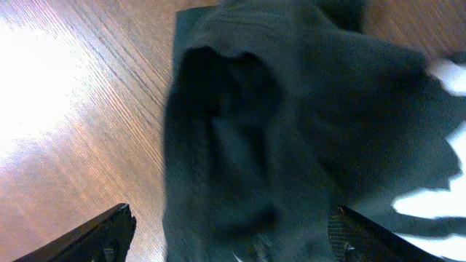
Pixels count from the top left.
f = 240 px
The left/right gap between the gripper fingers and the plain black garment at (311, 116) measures 6.2 cm right.
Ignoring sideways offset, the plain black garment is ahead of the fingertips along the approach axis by 10.0 cm.
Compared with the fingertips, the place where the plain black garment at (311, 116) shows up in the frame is higher.
